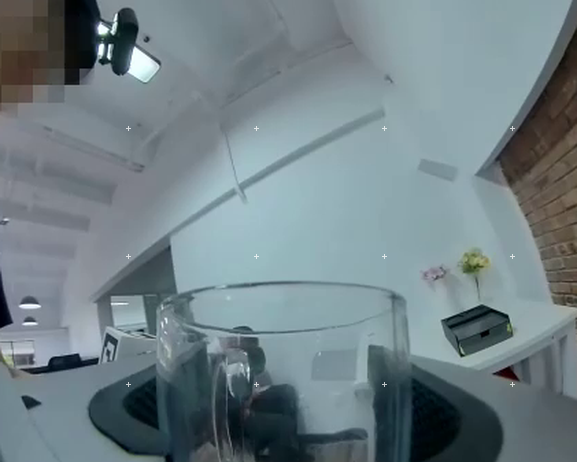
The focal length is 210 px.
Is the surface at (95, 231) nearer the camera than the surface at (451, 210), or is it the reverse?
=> The surface at (451, 210).
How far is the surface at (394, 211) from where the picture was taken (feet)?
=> Around 3.8 feet.
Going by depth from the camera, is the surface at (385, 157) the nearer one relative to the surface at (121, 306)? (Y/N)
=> Y.
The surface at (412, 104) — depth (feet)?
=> Around 3.6 feet.
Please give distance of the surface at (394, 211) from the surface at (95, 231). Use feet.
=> Around 16.0 feet.
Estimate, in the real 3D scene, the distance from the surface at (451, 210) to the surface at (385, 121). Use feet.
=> Around 2.4 feet.
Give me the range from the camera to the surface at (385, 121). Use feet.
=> Around 4.2 feet.
